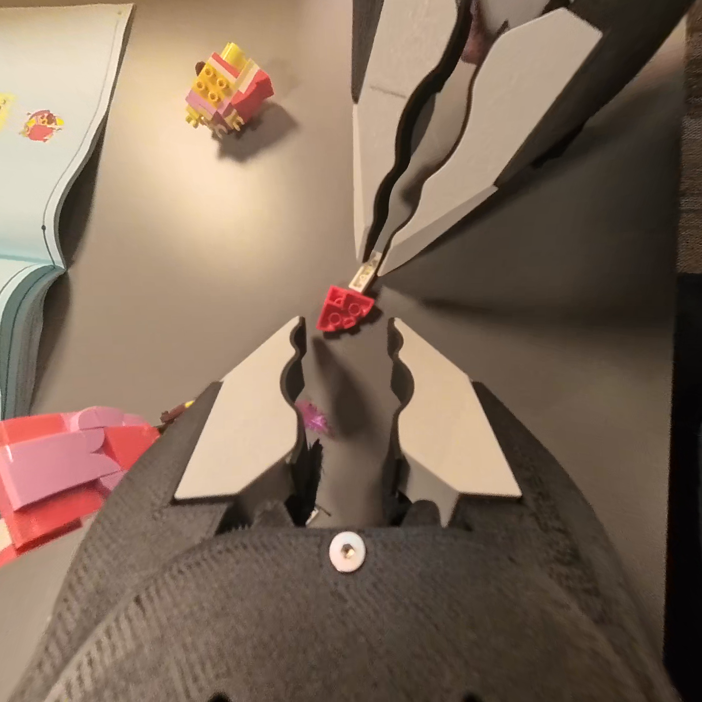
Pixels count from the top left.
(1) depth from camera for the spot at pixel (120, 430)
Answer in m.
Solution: 0.10 m
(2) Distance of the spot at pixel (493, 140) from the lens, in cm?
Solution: 10 cm
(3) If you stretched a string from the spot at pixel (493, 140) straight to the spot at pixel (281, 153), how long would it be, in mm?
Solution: 126 mm
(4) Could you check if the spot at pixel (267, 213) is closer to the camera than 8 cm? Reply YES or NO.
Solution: NO
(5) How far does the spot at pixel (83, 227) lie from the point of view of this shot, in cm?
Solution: 18 cm
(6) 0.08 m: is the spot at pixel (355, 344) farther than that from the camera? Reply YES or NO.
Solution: YES
